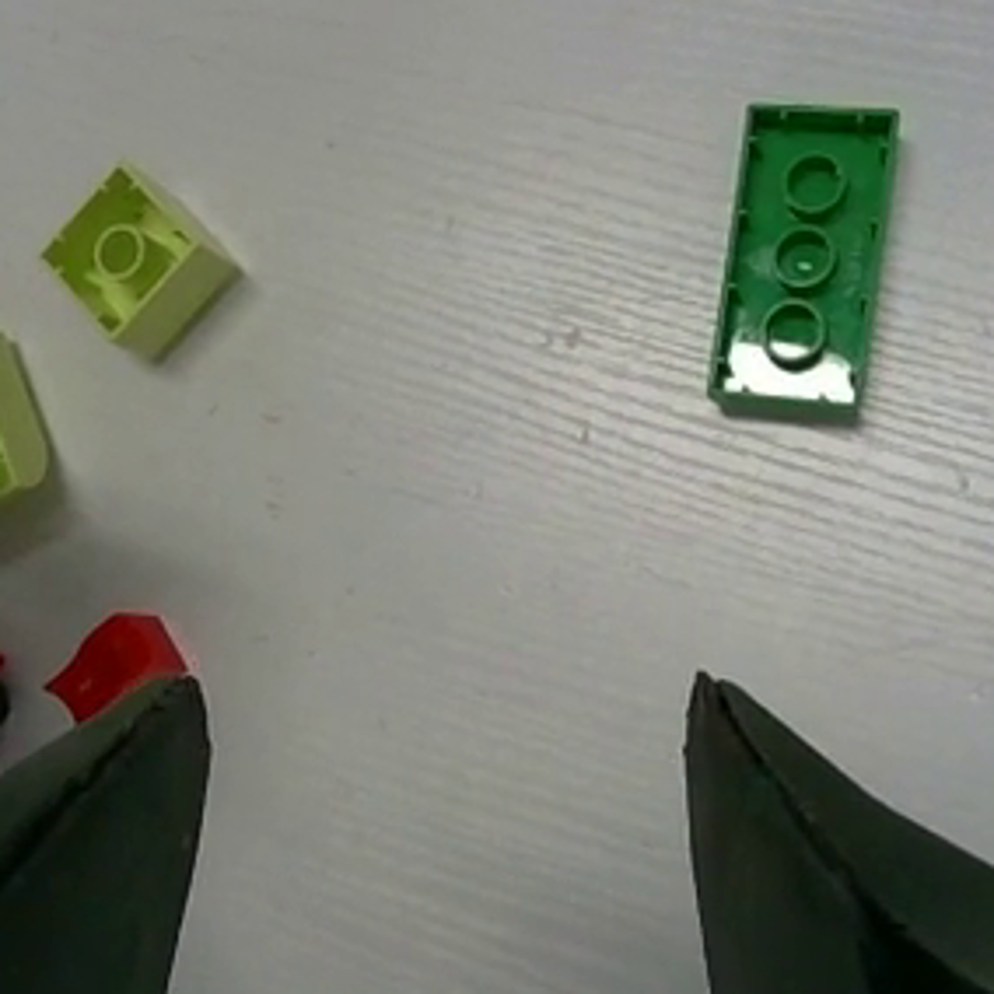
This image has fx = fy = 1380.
In Hebrew reading order, which of the small dark green lego at (792, 348) or the red lego at (131, 652) would be read last?
the red lego
Want the red lego at (131, 652) closer to the image centre? Push it from which side, left or right?
left
If y grows downward from the top of the photo, does the small dark green lego at (792, 348) have a smaller y than the red lego at (131, 652)?
yes
